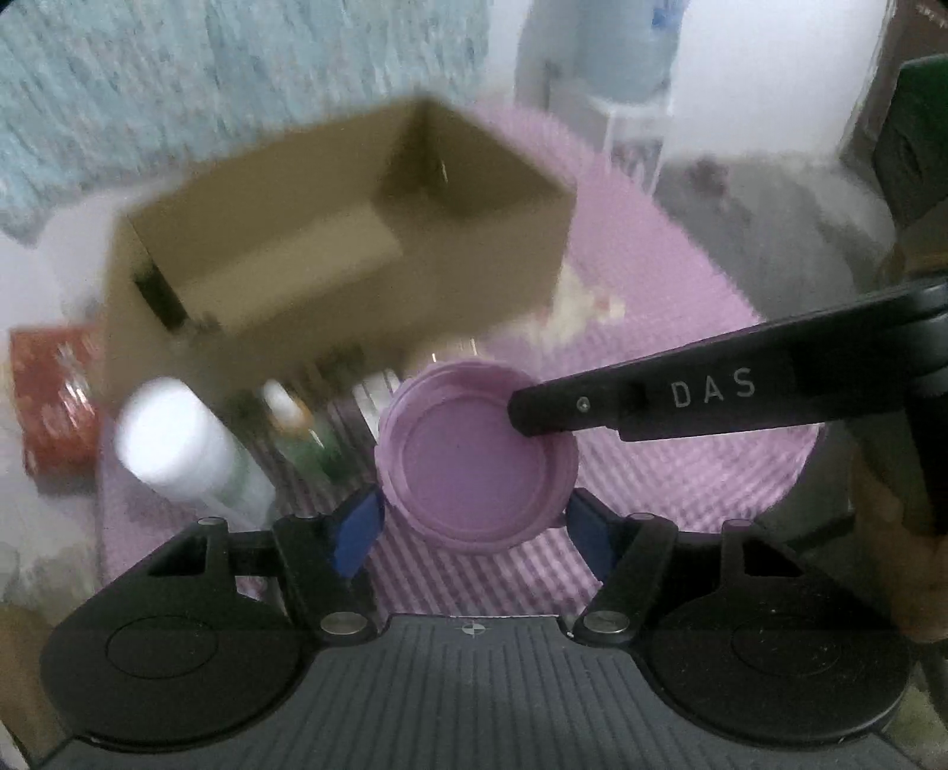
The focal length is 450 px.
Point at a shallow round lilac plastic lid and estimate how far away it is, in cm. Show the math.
Location: (476, 456)
Opposite edges: (416, 376), (530, 539)
Apparent size = √((530 − 416)² + (539 − 376)²) = 199 px
Real size ≈ 6.3 cm
Depth = focal length × real size ÷ apparent size = 450 × 6.3 ÷ 199 = 14.2 cm
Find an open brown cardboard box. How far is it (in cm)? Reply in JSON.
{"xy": [332, 237], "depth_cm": 36.8}
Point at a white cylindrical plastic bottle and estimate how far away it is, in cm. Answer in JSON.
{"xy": [178, 440], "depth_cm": 15.7}
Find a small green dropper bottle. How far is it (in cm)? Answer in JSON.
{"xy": [303, 432], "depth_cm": 20.1}
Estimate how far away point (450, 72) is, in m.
0.803
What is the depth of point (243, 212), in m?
0.324
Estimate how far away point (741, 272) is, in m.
1.029
